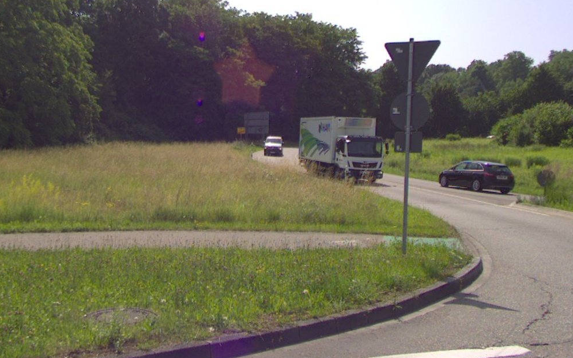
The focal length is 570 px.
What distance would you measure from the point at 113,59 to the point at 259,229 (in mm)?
67162

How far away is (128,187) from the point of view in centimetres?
1849

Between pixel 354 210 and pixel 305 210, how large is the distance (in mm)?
1211

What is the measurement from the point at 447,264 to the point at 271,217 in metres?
6.18

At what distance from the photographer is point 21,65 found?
50.5 metres

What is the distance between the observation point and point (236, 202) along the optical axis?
1667cm

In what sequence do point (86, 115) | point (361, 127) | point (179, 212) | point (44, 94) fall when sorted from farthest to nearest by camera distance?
point (86, 115), point (44, 94), point (361, 127), point (179, 212)

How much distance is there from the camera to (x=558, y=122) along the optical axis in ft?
195

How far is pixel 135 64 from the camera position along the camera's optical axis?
76.3 meters

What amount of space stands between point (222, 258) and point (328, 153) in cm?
2613

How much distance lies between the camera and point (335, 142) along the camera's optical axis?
33236 millimetres

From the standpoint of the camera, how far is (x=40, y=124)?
4627cm

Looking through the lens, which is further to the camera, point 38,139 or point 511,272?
point 38,139

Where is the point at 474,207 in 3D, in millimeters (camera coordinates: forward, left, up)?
(20367, -6117, -903)

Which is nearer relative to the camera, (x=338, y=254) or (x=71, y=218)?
(x=338, y=254)

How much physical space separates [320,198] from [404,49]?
7.00 meters

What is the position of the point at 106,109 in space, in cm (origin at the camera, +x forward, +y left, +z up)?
(7110, 2316, 866)

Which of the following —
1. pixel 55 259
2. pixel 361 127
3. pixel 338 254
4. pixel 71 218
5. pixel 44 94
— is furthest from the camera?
pixel 44 94

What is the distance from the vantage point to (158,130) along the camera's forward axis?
7422 cm

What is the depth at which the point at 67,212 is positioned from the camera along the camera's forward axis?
13527 millimetres

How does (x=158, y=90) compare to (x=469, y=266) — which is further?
(x=158, y=90)

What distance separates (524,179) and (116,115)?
50.9 meters

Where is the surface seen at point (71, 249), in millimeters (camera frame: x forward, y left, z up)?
(9087, 3554, -1136)
